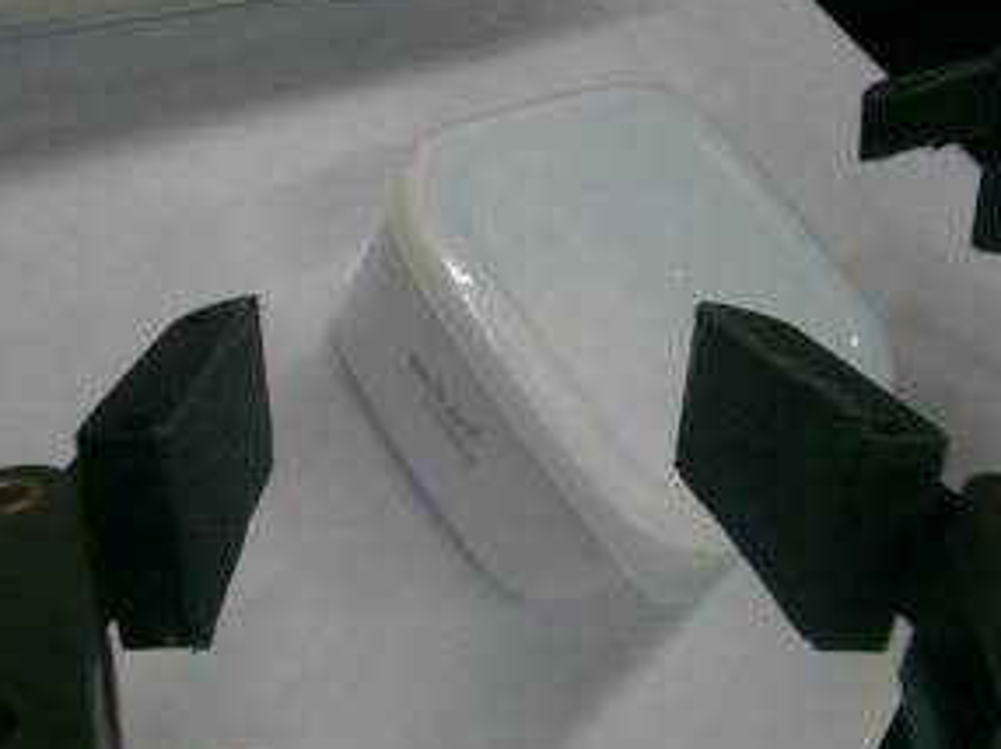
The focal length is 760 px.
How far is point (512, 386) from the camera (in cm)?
15.2
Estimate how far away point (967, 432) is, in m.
0.318
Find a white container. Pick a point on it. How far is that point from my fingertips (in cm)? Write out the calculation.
Where the fingertips would meet: pixel (460, 342), depth ≈ 10.8 cm
White container: pixel (589, 215), depth ≈ 18.0 cm
Forward = object depth - fingertip depth = 18.0 - 10.8 = 7.2 cm
Right of the fingertips ≈ 3.4 cm
Down from the fingertips ≈ -3.3 cm
Straight-line distance = √(forward² + right² + down²) = √(7.2² + 3.4² + (-3.3)²) = 8.6 cm
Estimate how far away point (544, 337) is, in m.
0.157
